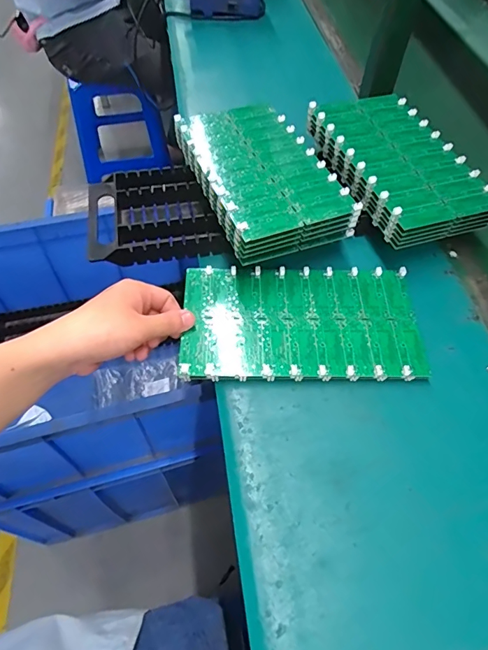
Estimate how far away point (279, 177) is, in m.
0.51
